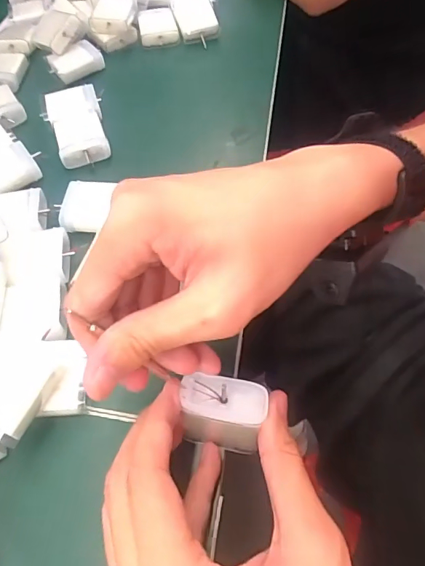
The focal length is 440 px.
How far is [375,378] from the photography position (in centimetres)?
44.1

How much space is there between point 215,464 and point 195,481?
0.042ft

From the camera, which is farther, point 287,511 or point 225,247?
point 287,511

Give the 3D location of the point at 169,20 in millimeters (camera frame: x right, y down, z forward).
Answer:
(-48, -293, 457)

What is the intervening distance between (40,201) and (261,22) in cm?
33.1

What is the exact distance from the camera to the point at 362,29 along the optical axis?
0.624m

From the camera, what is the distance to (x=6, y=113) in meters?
0.384

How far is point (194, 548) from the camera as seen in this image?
0.171 m

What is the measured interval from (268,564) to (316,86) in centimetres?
72.9

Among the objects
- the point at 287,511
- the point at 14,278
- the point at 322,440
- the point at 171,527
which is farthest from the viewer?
the point at 322,440

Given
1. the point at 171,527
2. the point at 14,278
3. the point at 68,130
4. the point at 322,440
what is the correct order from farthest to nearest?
the point at 322,440
the point at 68,130
the point at 14,278
the point at 171,527

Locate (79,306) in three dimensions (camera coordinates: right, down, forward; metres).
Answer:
(-0.055, 0.009, 0.184)

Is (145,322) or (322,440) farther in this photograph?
(322,440)

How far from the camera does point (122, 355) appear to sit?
18.3 centimetres

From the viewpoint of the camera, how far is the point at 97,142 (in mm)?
358

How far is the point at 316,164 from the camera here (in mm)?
203

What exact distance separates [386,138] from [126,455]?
202 mm

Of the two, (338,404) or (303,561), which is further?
(338,404)

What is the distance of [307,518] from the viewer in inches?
7.57

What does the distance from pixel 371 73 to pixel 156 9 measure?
38.4 centimetres

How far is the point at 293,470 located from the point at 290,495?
1.0 centimetres

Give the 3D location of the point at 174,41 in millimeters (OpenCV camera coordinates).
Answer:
(-42, -265, 454)

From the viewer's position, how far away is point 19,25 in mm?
468
